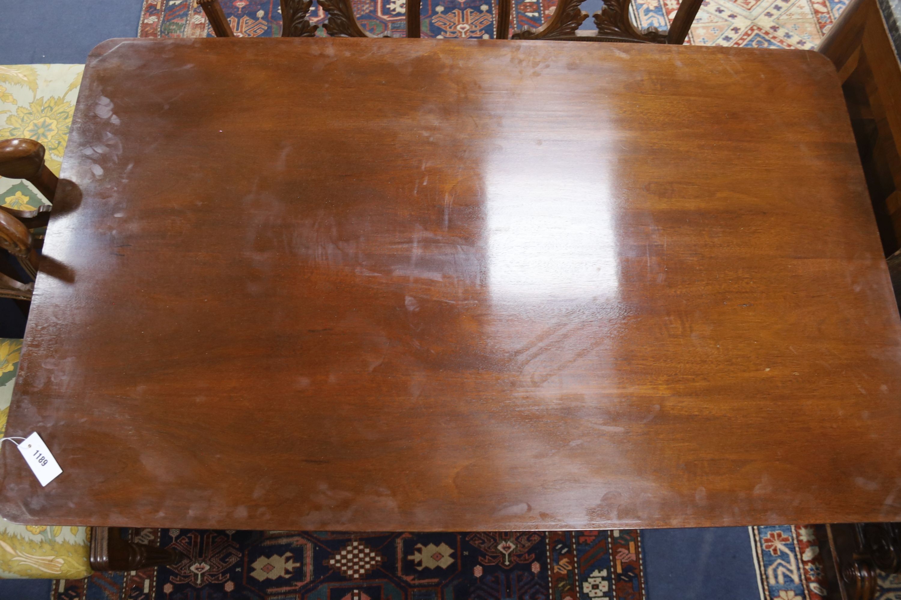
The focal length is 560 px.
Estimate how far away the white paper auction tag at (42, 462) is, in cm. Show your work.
Endpoints: (26, 438), (53, 479)
Real size ≈ 8.2 cm
Size in pixels = √((53 - 26)² + (479 - 438)²) = 49 px
Distance = focal length × real size / size in pixels = 560 × 8.2 / 49 = 93.7 cm
